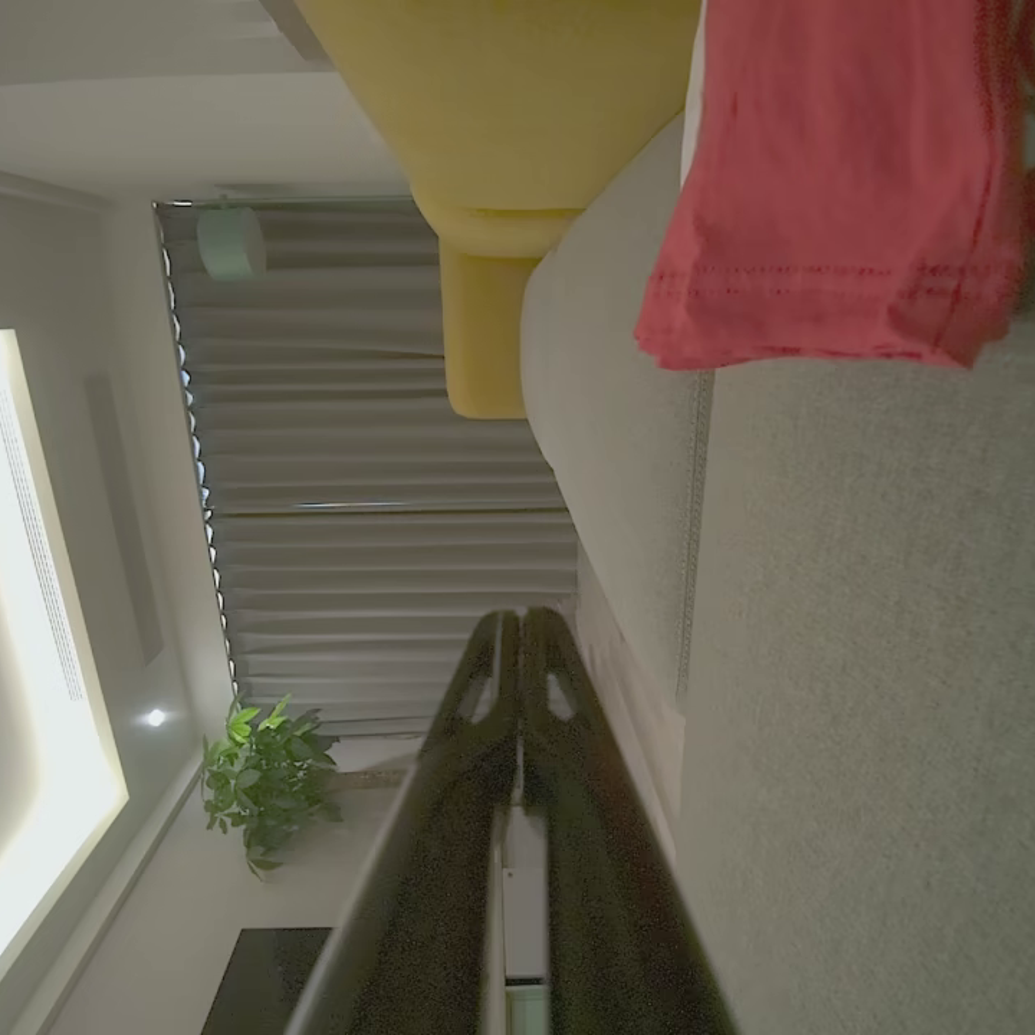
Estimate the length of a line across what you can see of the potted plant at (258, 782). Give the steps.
Physical size ≈ 66.7 cm
Edge pixels: (208, 821), (321, 735)
Apparent size = √((321 − 208)² + (821 − 735)²) = 142 px
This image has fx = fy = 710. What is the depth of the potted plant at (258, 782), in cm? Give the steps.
Depth = focal length × physical size / apparent size = 710 × 66.7 / 142 = 333.5 cm
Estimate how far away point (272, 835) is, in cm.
341.4
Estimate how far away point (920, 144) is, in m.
0.128
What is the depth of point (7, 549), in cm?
288.6
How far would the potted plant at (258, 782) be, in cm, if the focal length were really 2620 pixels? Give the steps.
Depth = focal length × physical size / apparent size = 2620 × 66.7 / 142 = 1230.7 cm
